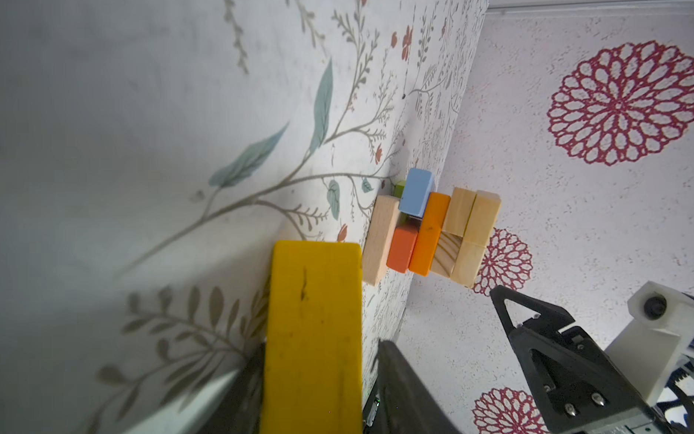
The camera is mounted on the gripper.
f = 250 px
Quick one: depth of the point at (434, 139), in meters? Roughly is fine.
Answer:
0.35 meters.
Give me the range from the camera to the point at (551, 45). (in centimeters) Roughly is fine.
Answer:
55 centimeters.
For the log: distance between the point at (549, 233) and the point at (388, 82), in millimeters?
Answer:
657 millimeters.
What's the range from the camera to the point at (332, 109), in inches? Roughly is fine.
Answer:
4 inches.
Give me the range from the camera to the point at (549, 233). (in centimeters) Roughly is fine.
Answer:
61 centimeters.
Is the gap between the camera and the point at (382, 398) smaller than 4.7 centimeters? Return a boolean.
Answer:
False
